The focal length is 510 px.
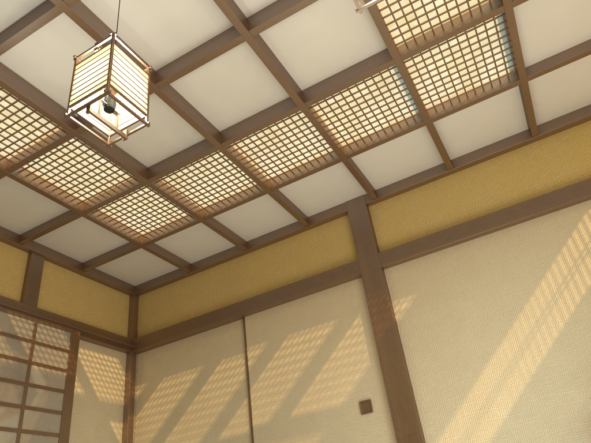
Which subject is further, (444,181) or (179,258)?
(179,258)

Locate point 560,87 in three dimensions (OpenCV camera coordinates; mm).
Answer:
(2038, -1027, 3933)

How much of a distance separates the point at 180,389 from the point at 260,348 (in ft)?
3.19

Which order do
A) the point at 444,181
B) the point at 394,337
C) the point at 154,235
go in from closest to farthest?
the point at 394,337 < the point at 444,181 < the point at 154,235

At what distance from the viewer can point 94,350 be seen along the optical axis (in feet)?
16.6

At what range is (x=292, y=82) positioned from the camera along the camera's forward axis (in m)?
3.54

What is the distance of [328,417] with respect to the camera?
164 inches

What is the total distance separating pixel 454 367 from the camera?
3851mm

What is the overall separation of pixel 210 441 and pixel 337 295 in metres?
1.74

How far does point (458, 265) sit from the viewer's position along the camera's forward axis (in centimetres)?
417

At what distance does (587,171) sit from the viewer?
13.1 ft

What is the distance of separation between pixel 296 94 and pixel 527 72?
1675 millimetres

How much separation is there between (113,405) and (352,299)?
261 centimetres

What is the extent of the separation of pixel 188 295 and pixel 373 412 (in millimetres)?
2387

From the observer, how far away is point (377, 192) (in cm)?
477

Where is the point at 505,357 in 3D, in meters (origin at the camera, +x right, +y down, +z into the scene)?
(1.53, 0.99, 3.71)

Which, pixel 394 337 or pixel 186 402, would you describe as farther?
pixel 186 402

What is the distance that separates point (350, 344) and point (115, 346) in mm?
2483

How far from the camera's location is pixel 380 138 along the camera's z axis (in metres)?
4.07

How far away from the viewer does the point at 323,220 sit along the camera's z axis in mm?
4946

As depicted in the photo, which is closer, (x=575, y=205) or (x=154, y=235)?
(x=575, y=205)

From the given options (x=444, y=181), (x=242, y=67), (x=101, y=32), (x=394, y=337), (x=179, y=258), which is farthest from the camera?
(x=179, y=258)

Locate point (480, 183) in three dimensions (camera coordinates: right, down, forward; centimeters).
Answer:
(159, -33, 439)
